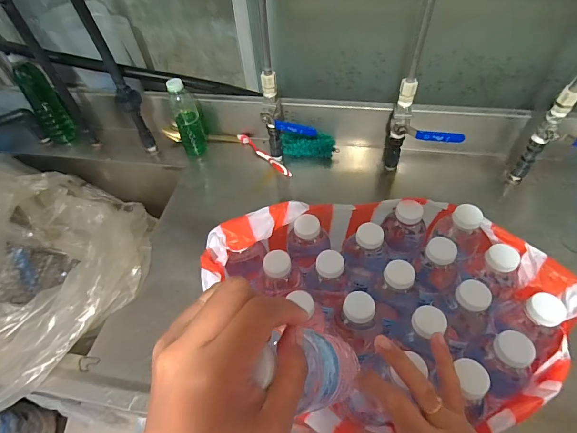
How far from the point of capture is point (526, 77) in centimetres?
68.3

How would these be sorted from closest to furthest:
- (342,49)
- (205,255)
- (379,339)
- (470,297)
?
(379,339)
(470,297)
(205,255)
(342,49)

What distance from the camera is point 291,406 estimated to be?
18.1cm

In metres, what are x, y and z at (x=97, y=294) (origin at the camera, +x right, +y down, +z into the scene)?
(-0.311, 0.127, 0.561)

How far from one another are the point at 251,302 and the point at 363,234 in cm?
25.3

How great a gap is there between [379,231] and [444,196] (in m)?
0.430

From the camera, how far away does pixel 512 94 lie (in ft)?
2.387

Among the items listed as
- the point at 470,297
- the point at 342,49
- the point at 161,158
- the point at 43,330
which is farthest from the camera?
the point at 161,158

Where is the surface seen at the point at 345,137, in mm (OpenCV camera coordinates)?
(169, -237, 1029)

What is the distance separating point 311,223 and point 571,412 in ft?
1.390

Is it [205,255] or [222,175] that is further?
[222,175]

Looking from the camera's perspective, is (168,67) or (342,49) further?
(168,67)

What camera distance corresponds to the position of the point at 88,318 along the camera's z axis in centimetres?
54.2

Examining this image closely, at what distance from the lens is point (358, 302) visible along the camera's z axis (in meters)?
0.351

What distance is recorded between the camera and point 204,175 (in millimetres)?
806

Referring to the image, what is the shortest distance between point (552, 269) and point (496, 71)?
50.4cm

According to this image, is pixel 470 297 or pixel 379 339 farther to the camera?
pixel 470 297

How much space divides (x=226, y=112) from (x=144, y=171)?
26.6cm

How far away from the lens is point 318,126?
78.8 cm

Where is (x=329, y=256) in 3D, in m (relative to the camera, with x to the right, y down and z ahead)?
(0.046, 0.045, 0.386)

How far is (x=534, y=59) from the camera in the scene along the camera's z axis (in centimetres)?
70.1

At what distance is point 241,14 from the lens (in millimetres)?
715

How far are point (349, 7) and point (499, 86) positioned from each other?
35.2 cm
